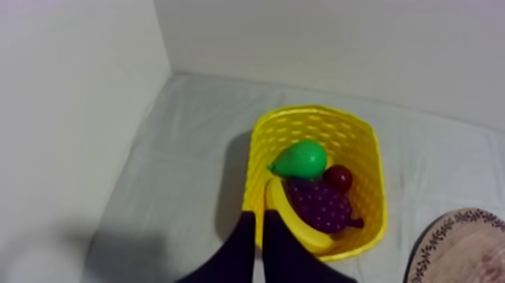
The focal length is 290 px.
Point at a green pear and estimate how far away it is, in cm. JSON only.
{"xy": [300, 159], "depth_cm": 46.8}
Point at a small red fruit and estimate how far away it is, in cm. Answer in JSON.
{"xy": [339, 177], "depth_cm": 45.2}
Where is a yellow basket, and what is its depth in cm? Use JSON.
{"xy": [316, 114], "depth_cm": 46.5}
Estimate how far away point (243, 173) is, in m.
0.517
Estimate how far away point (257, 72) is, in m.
0.643
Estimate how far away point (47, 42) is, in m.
0.302
